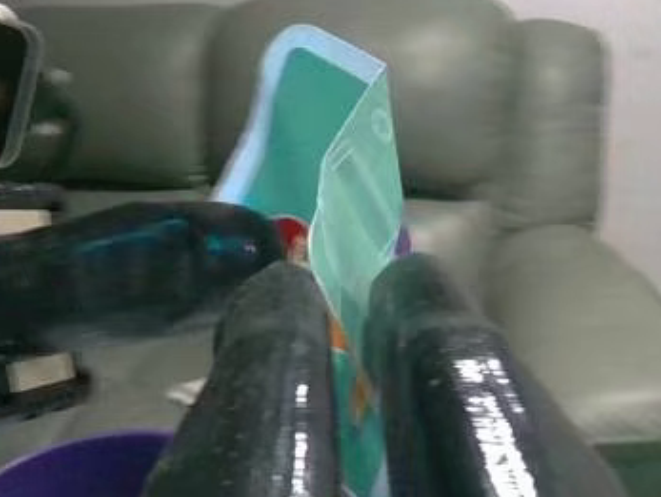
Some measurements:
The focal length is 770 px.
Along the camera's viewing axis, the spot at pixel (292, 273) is 0.09 m out.
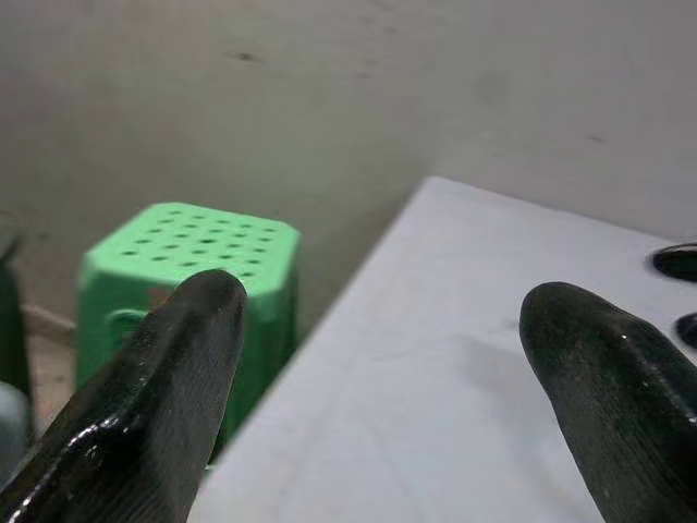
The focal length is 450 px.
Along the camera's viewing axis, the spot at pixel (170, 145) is 0.85 m out.
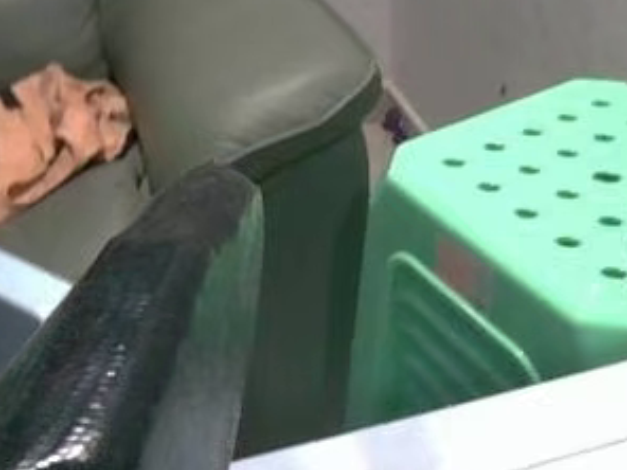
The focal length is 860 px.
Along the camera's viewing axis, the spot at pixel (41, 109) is 1.00 m out.
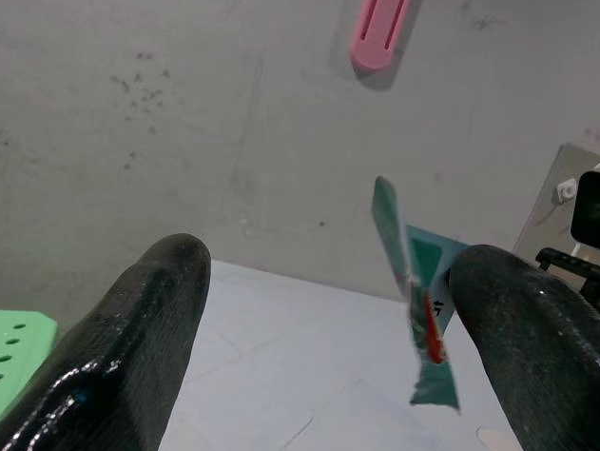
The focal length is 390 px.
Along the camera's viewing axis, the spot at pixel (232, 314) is 0.53 m out.
